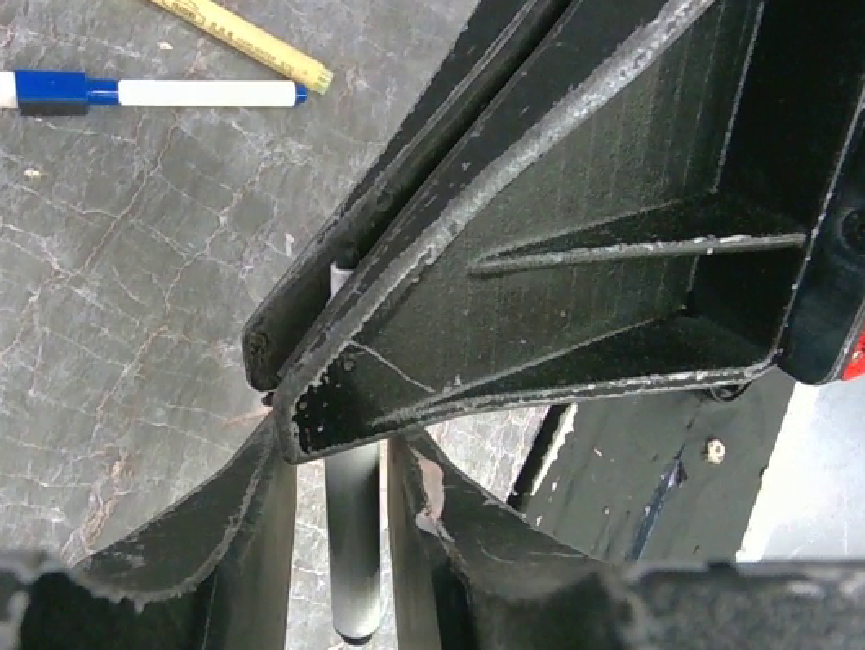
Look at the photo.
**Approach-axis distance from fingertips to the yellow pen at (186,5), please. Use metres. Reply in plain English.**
0.190 m.

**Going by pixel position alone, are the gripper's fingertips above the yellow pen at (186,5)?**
No.

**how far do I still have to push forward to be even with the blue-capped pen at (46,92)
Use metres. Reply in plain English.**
Estimated 0.140 m.

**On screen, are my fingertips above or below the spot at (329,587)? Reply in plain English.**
In the camera image, the fingertips are above the spot at (329,587).

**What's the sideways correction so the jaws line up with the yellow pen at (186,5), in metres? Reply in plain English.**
For the yellow pen at (186,5): 0.059 m to the left.

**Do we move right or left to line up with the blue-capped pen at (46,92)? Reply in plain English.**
That's left.

